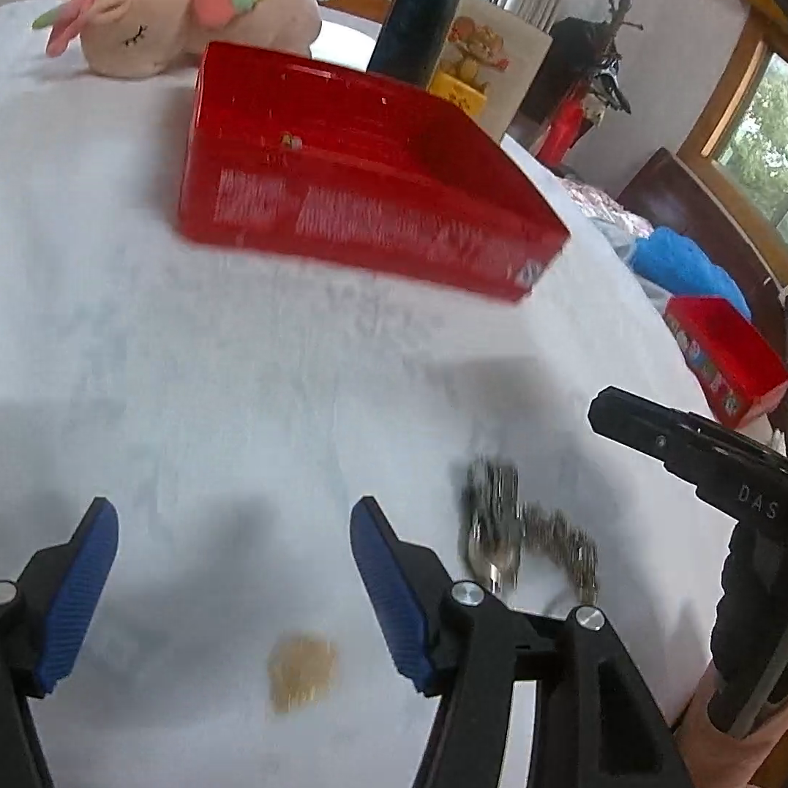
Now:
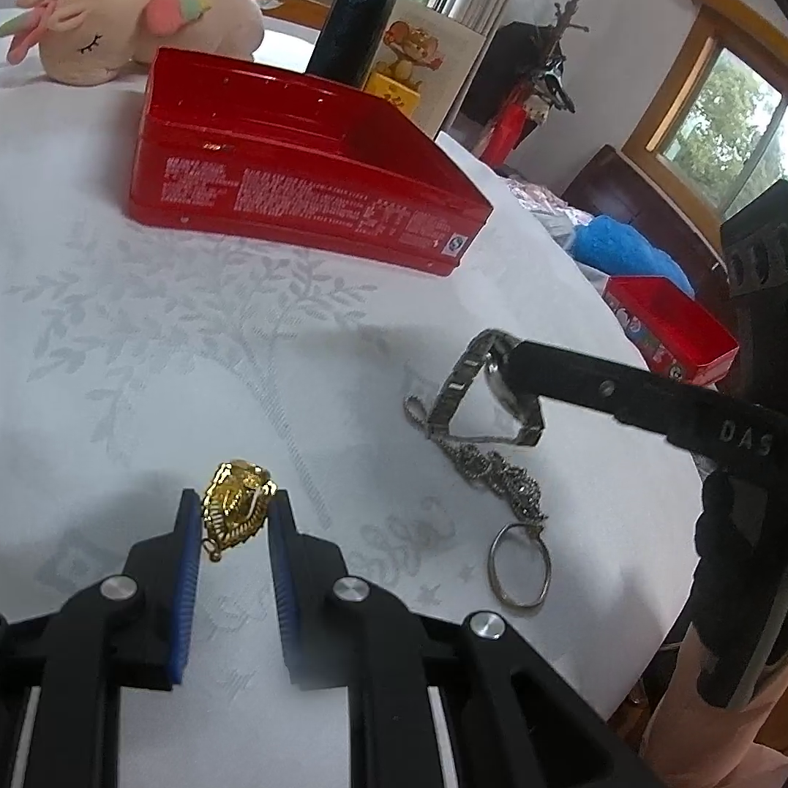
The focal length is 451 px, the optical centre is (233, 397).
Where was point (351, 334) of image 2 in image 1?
[418, 380]
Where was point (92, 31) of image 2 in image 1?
[136, 22]
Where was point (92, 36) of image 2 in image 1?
[137, 27]
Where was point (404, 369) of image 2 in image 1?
[473, 419]
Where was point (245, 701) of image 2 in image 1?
[277, 781]
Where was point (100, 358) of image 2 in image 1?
[143, 409]
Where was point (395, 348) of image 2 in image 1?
[464, 395]
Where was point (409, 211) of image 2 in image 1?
[483, 237]
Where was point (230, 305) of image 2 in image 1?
[290, 345]
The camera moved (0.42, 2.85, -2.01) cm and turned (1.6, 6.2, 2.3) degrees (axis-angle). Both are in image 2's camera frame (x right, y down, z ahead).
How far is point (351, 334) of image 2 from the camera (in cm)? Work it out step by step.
Same point in image 1: (418, 380)
Lens distortion: too large to triangulate
Estimated depth ≈ 24.1 cm
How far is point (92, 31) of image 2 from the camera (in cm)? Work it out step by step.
Same point in image 1: (136, 22)
Lens distortion: too large to triangulate
Estimated depth ≈ 31.7 cm
